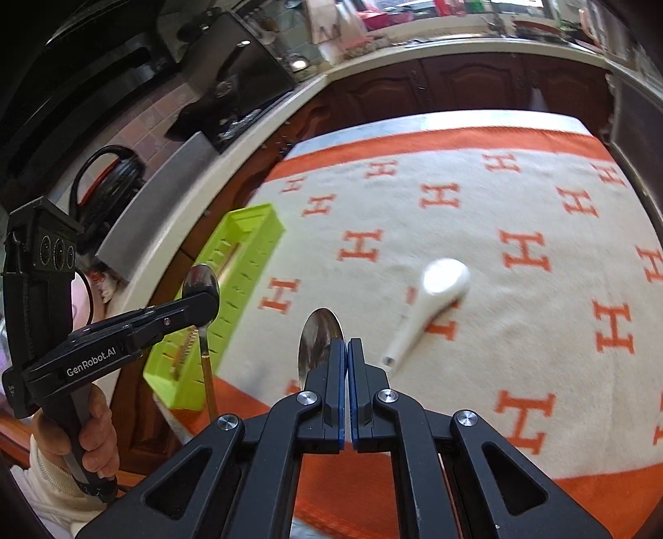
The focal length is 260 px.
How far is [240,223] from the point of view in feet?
1.292

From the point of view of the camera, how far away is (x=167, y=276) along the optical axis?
1.276ft

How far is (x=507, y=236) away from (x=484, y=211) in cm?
4.1

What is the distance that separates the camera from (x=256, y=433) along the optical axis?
2.56 inches

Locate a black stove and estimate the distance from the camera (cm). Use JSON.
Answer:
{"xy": [232, 78], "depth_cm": 52.0}

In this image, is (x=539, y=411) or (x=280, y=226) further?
(x=280, y=226)

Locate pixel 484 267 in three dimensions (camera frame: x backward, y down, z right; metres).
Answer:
(-0.200, -0.015, 0.125)

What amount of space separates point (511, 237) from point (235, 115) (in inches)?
33.89

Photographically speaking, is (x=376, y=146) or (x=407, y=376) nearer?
(x=407, y=376)

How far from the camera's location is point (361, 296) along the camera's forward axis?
24.0cm

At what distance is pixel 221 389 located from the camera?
250 millimetres

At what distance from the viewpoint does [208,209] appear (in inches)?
17.77

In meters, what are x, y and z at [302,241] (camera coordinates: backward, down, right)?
(-0.326, -0.057, -0.052)

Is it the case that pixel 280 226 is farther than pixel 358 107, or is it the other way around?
pixel 358 107

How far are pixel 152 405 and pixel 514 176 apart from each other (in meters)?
0.687

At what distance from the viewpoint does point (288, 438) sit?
0.198ft

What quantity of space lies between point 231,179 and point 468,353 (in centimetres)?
54.4

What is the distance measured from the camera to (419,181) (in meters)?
0.296
